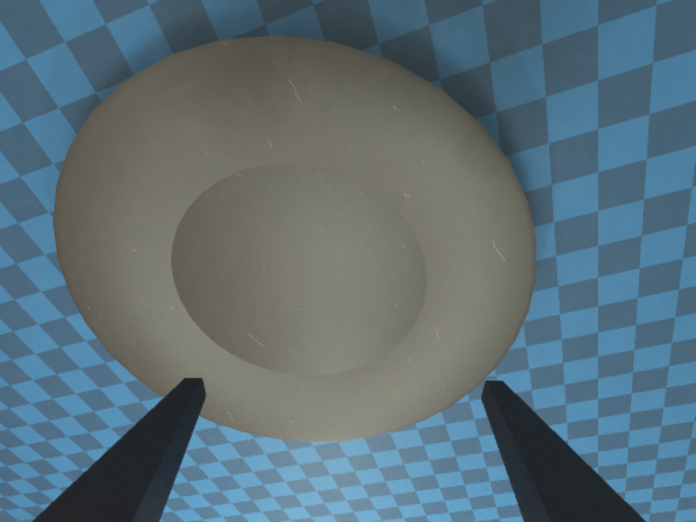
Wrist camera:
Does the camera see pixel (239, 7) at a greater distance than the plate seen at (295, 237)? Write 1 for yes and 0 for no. 0
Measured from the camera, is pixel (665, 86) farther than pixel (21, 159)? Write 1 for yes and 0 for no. 0
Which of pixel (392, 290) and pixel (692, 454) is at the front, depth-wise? pixel (392, 290)
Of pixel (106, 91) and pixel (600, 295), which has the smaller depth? pixel (106, 91)
